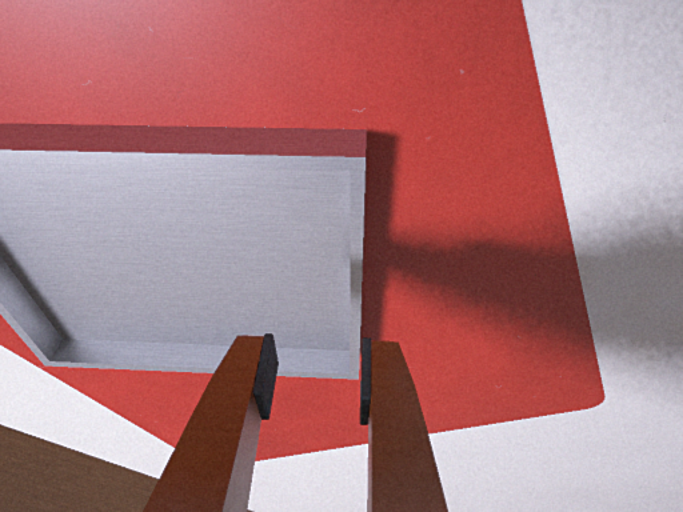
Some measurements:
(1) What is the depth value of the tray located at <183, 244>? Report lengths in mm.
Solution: 167mm
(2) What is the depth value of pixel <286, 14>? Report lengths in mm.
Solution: 113mm
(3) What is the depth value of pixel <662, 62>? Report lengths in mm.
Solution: 116mm
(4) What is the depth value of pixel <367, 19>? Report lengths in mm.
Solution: 113mm
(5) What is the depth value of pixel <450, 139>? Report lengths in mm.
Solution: 135mm
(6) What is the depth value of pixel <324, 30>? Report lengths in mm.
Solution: 115mm
